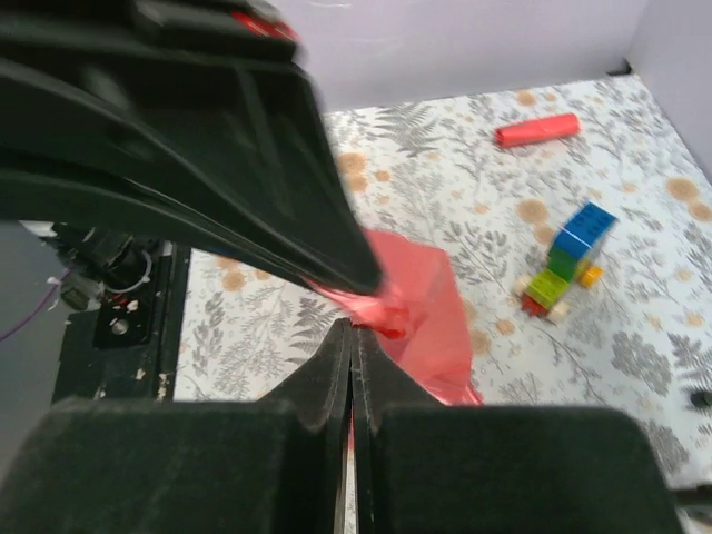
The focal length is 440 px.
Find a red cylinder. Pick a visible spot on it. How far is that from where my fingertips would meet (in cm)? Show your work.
Where the fingertips would meet: pixel (352, 328), depth ≈ 14.9 cm
Red cylinder: pixel (537, 129), depth ≈ 62.5 cm
Ahead = object depth − fingertip depth = 62.5 − 14.9 = 47.6 cm
Right of the fingertips ≈ 26.2 cm
Down from the fingertips ≈ -22.4 cm
Distance = √(ahead² + right² + down²) = √(47.6² + 26.2² + (-22.4)²) = 58.8 cm
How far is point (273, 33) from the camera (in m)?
0.138
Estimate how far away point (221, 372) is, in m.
0.503
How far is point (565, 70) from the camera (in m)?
0.745
